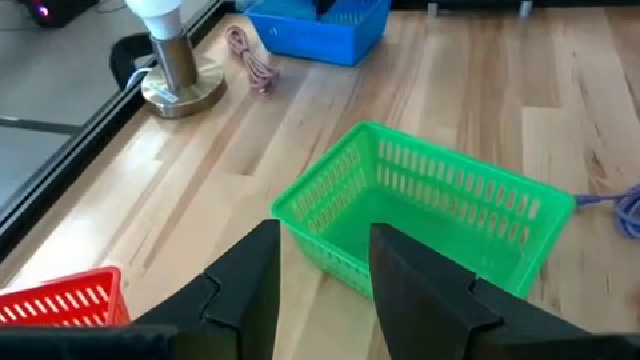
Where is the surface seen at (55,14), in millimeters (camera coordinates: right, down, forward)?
(-2052, -1288, 3158)

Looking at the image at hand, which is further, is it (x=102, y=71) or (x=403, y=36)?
(x=102, y=71)

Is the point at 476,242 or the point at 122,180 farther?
the point at 122,180

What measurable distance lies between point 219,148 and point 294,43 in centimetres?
17.7

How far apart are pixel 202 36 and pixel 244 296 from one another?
621 mm

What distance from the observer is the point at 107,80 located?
2.445 m

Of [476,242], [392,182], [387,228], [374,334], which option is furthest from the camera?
[392,182]

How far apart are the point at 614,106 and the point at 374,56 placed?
243 millimetres

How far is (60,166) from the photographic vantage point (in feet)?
1.381

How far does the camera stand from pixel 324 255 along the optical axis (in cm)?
27.5

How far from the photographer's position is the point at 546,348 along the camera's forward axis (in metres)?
0.047

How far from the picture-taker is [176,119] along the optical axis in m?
0.478

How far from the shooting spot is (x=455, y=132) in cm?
40.4

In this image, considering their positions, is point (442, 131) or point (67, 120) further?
point (67, 120)

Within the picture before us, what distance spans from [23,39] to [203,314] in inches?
152.67

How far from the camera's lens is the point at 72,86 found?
2.434m

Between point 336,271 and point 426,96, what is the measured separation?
0.780 feet

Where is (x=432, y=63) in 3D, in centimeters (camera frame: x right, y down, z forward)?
(12.5, -13.0, 49.1)

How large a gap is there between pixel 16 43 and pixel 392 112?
3.590 metres

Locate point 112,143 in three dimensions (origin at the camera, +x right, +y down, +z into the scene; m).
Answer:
(-0.231, -0.041, 0.462)

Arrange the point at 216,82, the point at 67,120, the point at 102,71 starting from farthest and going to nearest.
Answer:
the point at 102,71, the point at 67,120, the point at 216,82

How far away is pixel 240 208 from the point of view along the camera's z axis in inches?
14.55

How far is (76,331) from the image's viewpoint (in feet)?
0.116
